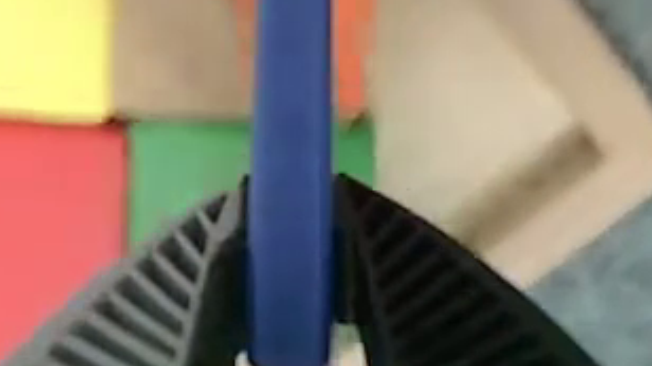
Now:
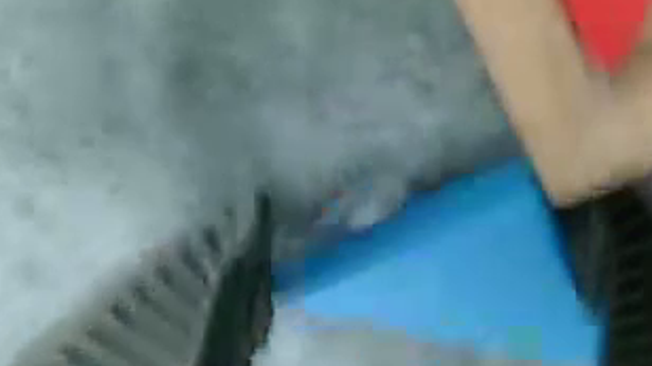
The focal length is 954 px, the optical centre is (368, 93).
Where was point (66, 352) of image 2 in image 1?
on the gripper
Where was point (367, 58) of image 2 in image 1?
out of view
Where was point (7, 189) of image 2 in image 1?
out of view
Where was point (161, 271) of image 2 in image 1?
on the gripper
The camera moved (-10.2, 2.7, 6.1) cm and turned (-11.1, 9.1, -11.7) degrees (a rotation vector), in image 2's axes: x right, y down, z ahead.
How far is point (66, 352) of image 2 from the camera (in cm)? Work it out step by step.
Same point in image 1: it moves with the camera, so can't triangulate
Depth by eye ~ 9.5 cm
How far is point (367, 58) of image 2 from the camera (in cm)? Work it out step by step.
Same point in image 1: out of view, so can't triangulate
Depth by eye ~ 10.8 cm
